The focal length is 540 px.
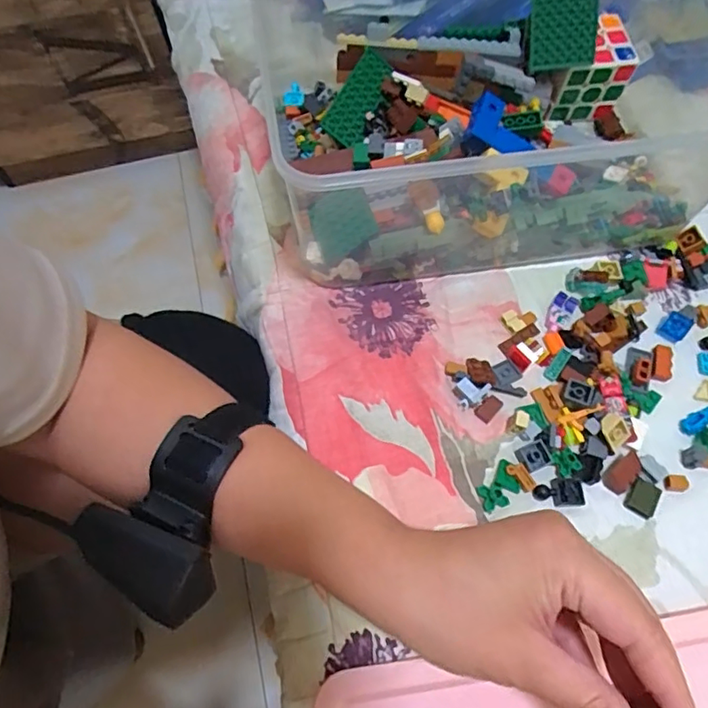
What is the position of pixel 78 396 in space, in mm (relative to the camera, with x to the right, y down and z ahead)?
(-141, 22, 274)

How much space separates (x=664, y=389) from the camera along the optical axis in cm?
35.8

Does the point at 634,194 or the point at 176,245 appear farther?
the point at 176,245

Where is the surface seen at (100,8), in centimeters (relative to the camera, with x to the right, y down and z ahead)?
(-38.9, -53.1, 82.3)

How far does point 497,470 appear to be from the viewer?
12.94 inches

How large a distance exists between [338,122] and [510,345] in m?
0.22

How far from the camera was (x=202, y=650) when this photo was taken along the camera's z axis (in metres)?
0.72

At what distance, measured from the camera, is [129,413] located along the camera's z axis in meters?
0.27

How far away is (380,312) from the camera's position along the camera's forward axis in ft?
1.27

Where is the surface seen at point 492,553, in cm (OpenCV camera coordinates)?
(5.6, 8.1, 21.7)

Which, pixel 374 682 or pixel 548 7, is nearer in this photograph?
pixel 374 682

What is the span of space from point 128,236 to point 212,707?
800 mm

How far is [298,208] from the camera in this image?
1.329 feet

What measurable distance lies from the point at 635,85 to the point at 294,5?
13.42 inches

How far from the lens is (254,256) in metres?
0.42

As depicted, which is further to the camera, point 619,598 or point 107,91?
point 107,91

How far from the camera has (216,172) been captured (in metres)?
0.47

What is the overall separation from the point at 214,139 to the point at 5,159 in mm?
769

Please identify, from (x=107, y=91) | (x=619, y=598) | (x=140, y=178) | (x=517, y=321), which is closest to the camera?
(x=619, y=598)

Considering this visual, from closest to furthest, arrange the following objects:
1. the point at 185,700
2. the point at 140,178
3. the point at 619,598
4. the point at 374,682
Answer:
the point at 619,598
the point at 374,682
the point at 185,700
the point at 140,178

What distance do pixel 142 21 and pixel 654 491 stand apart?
3.300ft

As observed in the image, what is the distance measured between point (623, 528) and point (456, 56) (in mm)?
369

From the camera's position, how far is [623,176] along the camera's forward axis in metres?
0.43
